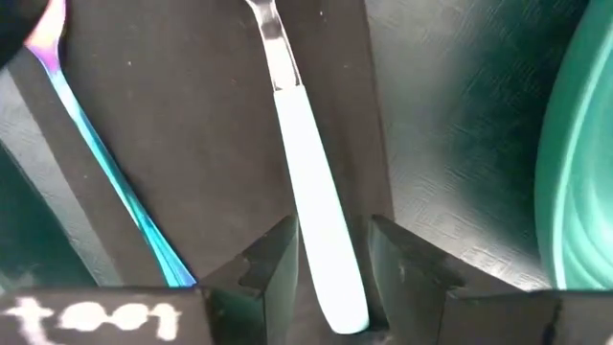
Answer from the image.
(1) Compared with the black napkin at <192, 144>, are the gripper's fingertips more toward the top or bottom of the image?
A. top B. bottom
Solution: B
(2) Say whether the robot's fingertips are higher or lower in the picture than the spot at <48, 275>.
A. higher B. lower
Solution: A
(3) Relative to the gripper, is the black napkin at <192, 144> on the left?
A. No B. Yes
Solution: B
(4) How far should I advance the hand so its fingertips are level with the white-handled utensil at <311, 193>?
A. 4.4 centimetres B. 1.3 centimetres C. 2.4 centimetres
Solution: B
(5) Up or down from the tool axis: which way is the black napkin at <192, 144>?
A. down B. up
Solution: B
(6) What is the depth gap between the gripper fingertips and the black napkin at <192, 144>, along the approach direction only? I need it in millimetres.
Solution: 18 millimetres
